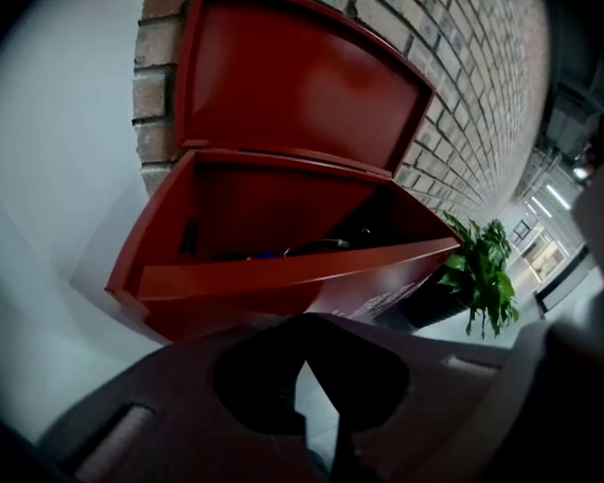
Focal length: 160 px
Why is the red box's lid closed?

It isn't closed; the lid is open.

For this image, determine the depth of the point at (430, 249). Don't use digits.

thirteen centimetres

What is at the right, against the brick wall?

It is a leafy green plant in a dark pot.

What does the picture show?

A wide-angle view from above a gripper shows an open red metal box with a few items inside, beside a brick wall, a white wall and a potted plant.

